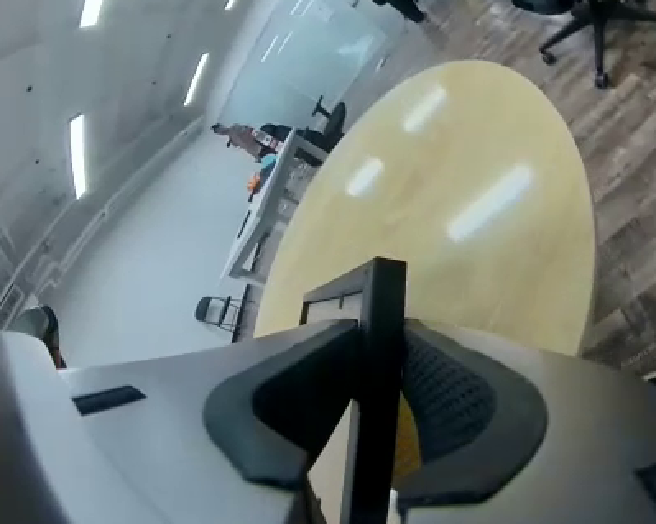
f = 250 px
| viewer distance to the spot at pixel <252, 168> | 6.15 m. |
| the spot at pixel <405, 76> vs the round table at <467, 193> closest | The round table at <467, 193>. |
| viewer distance to the spot at pixel <227, 289> | 4.62 m. |
| est. distance the spot at pixel <595, 109> to the round table at <467, 193> | 1.05 m. |
